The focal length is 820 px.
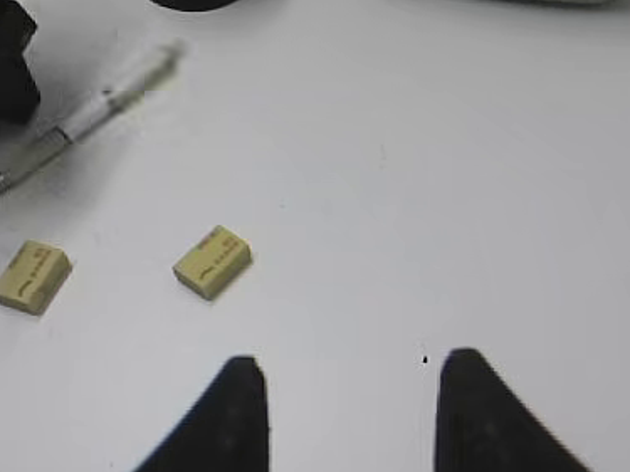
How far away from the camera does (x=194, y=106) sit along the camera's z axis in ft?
1.494

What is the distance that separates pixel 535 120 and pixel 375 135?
8.6 cm

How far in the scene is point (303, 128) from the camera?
443mm

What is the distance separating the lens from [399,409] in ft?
1.136

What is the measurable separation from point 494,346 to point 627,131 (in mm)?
152

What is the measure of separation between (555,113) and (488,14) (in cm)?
8.6

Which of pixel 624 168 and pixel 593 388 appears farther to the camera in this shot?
pixel 624 168

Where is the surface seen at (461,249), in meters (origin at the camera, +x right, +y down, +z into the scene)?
(0.070, 0.006, 0.392)

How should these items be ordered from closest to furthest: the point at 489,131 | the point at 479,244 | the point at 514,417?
the point at 514,417 < the point at 479,244 < the point at 489,131

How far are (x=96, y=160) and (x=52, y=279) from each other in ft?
0.255

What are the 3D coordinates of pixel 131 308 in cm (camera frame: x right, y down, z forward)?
(-8.4, 3.3, 38.3)

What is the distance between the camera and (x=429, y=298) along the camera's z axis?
377 mm

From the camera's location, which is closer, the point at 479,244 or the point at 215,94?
the point at 479,244

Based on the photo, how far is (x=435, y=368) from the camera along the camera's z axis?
1.168 feet

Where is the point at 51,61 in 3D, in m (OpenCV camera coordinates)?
(-0.149, -0.099, 0.481)

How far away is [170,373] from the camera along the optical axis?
363mm

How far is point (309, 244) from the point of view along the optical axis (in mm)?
398

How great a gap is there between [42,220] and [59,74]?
10.3 cm

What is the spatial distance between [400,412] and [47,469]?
0.145 metres

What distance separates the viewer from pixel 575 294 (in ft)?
1.226

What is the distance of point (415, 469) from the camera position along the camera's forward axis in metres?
0.331

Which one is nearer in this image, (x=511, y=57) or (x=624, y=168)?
(x=624, y=168)

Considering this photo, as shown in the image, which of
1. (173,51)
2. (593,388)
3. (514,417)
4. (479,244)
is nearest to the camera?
(514,417)
